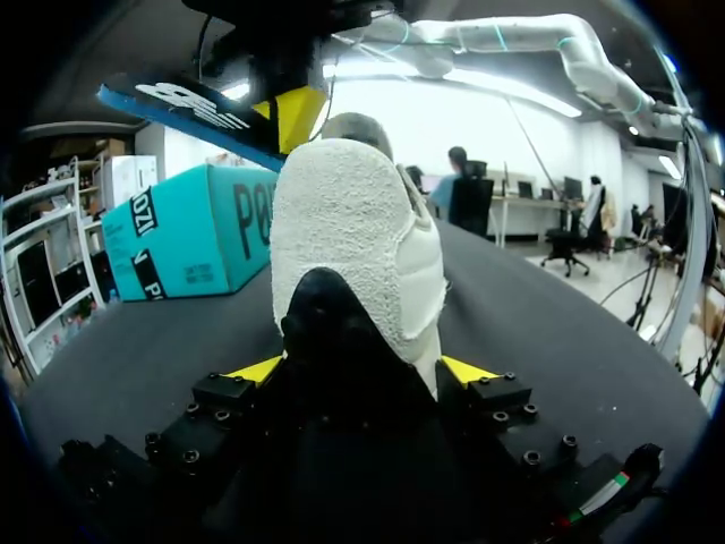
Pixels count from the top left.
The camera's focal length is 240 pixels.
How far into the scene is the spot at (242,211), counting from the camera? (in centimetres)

Estimated at 28.7 cm.

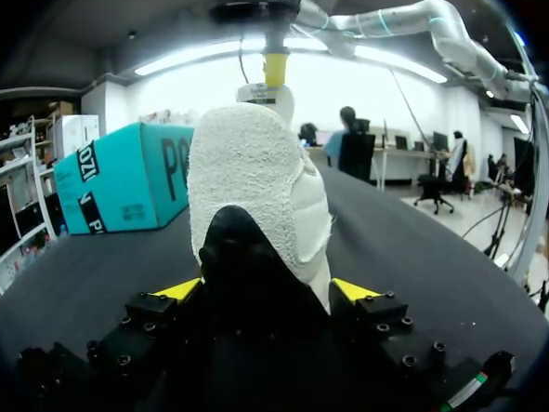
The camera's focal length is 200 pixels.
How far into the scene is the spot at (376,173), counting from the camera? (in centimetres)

Estimated at 284.3 cm.

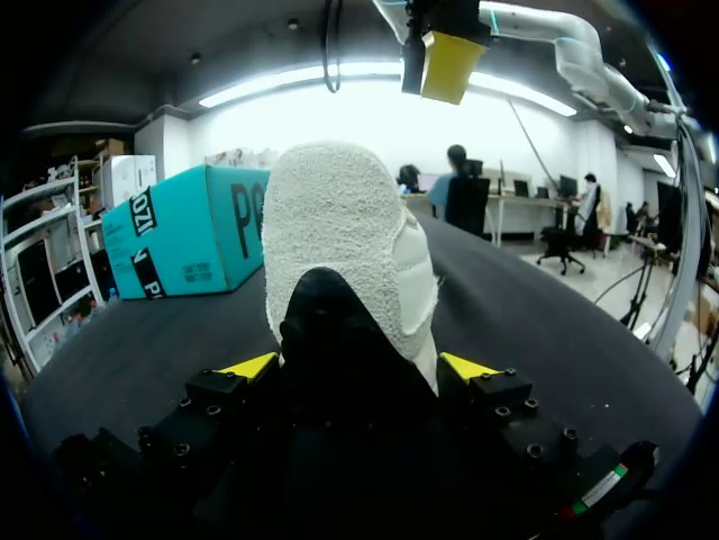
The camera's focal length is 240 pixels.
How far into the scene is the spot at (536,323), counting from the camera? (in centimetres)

Estimated at 15.1 cm.

